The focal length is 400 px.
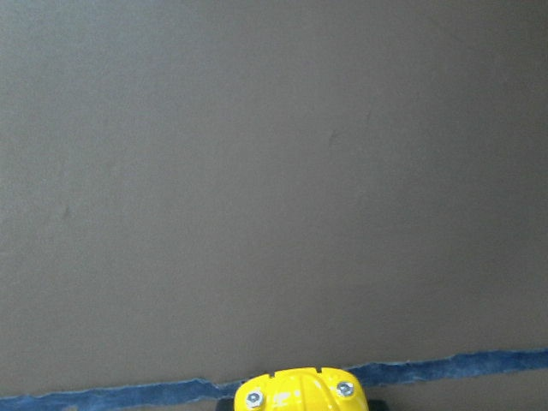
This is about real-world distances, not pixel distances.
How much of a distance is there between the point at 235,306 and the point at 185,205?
5.1cm

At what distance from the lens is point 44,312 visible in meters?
0.17

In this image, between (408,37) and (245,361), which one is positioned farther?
(408,37)

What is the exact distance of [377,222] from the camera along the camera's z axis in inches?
7.14

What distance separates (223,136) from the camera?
18.8cm

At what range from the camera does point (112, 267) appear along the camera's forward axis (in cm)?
17.4

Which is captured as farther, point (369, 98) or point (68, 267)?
point (369, 98)

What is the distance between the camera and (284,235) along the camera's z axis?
0.587ft

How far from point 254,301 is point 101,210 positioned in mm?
80

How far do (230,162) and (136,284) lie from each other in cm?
6.8

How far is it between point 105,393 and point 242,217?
0.302 feet

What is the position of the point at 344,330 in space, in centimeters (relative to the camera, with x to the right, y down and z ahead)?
(3.0, 5.2, 17.1)

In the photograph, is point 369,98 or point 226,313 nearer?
point 226,313

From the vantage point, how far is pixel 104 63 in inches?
7.64

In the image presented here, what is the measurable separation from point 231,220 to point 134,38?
105mm

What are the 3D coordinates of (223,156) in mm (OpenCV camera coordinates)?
(-24, -24, 186)

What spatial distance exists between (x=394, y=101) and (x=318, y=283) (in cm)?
9.6

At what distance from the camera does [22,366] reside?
16.4 cm

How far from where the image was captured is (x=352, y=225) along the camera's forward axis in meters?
0.18

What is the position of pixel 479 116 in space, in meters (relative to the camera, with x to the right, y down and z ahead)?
(0.100, -0.044, 0.194)

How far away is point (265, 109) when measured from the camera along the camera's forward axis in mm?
191
